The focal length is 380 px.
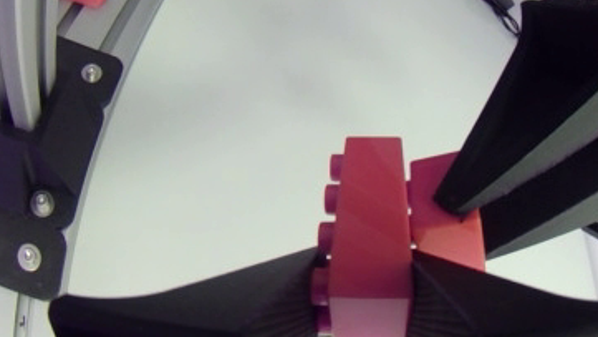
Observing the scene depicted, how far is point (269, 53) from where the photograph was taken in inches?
14.54

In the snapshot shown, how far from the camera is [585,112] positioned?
7.9cm

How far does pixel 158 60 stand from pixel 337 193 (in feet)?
0.794

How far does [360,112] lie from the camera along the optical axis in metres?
0.403

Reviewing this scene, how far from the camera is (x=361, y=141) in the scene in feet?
0.465

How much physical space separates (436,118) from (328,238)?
0.420 metres

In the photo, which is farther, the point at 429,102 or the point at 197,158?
the point at 429,102

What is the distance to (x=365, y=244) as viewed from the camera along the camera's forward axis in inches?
4.02

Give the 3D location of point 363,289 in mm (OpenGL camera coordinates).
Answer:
(16, -31, -92)

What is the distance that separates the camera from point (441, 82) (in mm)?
534

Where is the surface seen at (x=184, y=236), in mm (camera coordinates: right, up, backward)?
(-81, -47, -255)

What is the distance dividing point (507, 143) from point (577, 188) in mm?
58

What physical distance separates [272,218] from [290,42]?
0.652 feet

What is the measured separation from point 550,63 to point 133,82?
0.283m

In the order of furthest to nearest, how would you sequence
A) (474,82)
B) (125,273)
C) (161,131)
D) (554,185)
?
(474,82) > (161,131) > (125,273) > (554,185)

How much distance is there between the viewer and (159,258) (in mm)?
239

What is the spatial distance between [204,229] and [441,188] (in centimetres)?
20.2

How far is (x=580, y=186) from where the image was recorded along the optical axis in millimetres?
114

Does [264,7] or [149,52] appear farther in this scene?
[264,7]

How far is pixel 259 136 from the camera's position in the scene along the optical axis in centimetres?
32.2

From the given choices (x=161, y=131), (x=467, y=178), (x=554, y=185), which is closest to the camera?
(x=467, y=178)

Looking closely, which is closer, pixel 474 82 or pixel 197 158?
pixel 197 158

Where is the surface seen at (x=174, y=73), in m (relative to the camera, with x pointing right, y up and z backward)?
(-0.107, 0.078, -0.302)
